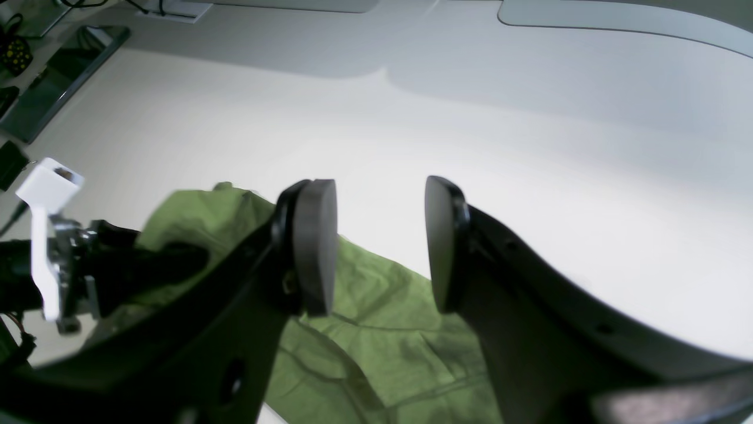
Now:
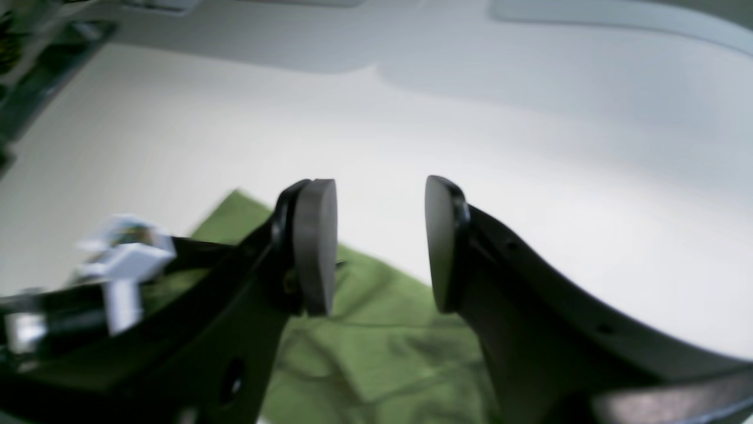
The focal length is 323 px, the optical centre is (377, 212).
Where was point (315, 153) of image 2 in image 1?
[328, 157]
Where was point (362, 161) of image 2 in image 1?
[375, 164]
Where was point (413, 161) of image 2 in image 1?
[427, 164]
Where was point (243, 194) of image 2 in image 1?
[257, 197]
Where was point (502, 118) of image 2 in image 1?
[516, 121]
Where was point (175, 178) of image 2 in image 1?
[188, 180]
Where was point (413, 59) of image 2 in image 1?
[425, 63]
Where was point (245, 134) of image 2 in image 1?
[258, 137]
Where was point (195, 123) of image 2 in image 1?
[208, 126]
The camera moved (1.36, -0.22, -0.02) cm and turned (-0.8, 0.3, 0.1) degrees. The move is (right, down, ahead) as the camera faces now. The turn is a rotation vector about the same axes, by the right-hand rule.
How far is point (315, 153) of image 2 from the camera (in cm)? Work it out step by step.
In image 1: (328, 157)
Lens distortion: small
With the camera's turn undone = (328, 157) rotated by (0.8, -0.3, -0.1) degrees = (326, 152)
Shift in x = 326 - 315 = 11 px
Pixels from centre = 326 - 377 = -51 px
Depth = (focal length * move right - pixels from centre * move ahead) / shift = (323 * 1.36 - (-51) * (-0.02)) / 11 = (439.28 - 1.02) / 11 = 438.26 / 11 = 39.8 cm
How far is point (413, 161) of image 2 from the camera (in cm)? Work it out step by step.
In image 1: (427, 164)
Lens distortion: small
With the camera's turn undone = (427, 164) rotated by (0.8, -0.3, -0.1) degrees = (425, 159)
Shift in x = 425 - 413 = 12 px
Pixels from centre = 425 - 377 = 48 px
Depth = (focal length * move right - pixels from centre * move ahead) / shift = (323 * 1.36 - 48 * (-0.02)) / 12 = (439.28 - (-0.96)) / 12 = 440.24 / 12 = 36.7 cm
